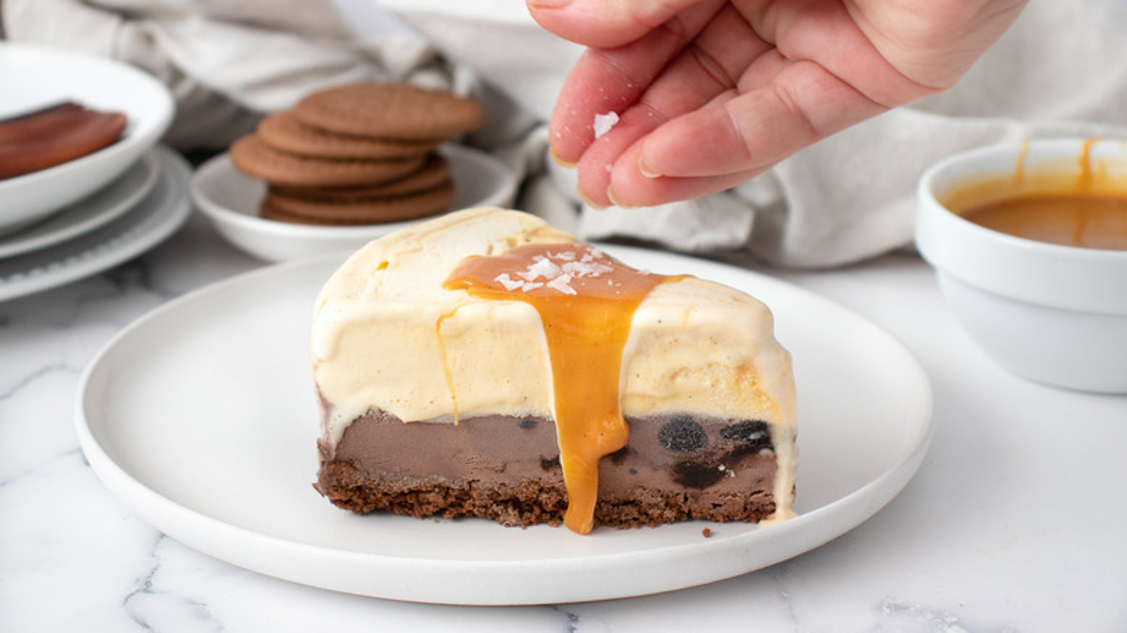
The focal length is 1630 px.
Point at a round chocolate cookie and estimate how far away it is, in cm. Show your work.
Pixel: (314, 166)
Edges: (231, 159), (418, 168)
Span in the image = √((418 − 231)² + (168 − 159)²) = 187 px
Real span ≈ 5.8 cm
Distance = focal length × real span / span in the image = 1630 × 5.8 / 187 = 50.6 cm
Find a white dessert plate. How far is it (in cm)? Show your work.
Pixel: (260, 432)
Edges: (81, 444), (919, 461)
Span in the image = √((919 − 81)² + (461 − 444)²) = 838 px
Real span ≈ 20.3 cm
Distance = focal length × real span / span in the image = 1630 × 20.3 / 838 = 39.5 cm
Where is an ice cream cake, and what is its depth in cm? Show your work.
Pixel: (546, 382)
Edges: (312, 347), (793, 421)
Span in the image = √((793 − 312)² + (421 − 347)²) = 487 px
Real span ≈ 11.2 cm
Distance = focal length × real span / span in the image = 1630 × 11.2 / 487 = 37.5 cm
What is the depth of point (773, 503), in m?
0.376
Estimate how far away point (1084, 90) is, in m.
0.531
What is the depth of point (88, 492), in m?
0.397
